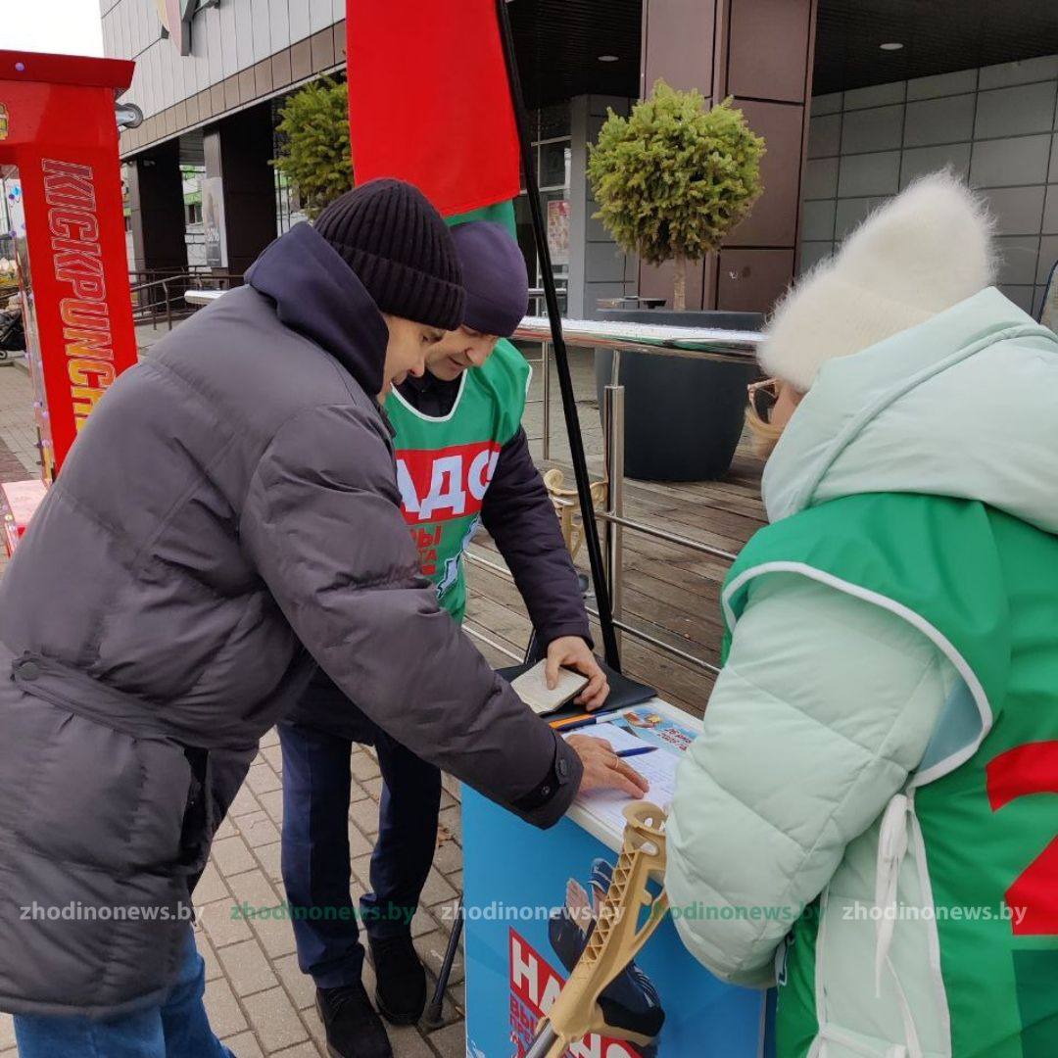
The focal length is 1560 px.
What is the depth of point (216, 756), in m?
2.195
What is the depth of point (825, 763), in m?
1.861
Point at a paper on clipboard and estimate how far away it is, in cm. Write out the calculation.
Pixel: (643, 764)
Edge pixels: (602, 823), (649, 743)
Size in pixels = sqrt((649 - 602)^2 + (823 - 743)^2) = 93 px
Actual size ≈ 14.0 cm
Distance from the camera = focal length * actual size / size in pixels = 1560 * 14.0 / 93 = 234.8 cm
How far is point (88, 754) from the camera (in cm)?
209.1
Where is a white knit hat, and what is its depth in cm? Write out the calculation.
Pixel: (885, 279)
Edge pixels: (764, 368), (984, 206)
Size in pixels = sqrt((984 - 764)^2 + (368 - 206)^2) = 273 px
Actual size ≈ 35.2 cm
Distance from the camera = focal length * actual size / size in pixels = 1560 * 35.2 / 273 = 201.1 cm
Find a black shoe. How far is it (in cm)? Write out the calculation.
Pixel: (398, 979)
Edge pixels: (389, 937), (408, 1024)
Size in pixels = sqrt((408 - 389)^2 + (1024 - 937)^2) = 89 px
Actual size ≈ 17.5 cm
Distance from the camera = focal length * actual size / size in pixels = 1560 * 17.5 / 89 = 306.7 cm
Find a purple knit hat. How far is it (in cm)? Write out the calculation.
Pixel: (491, 277)
Edge pixels: (479, 220), (504, 336)
Size in pixels = sqrt((504 - 479)^2 + (336 - 220)^2) = 119 px
Actual size ≈ 20.4 cm
Distance from the camera = focal length * actual size / size in pixels = 1560 * 20.4 / 119 = 267.4 cm
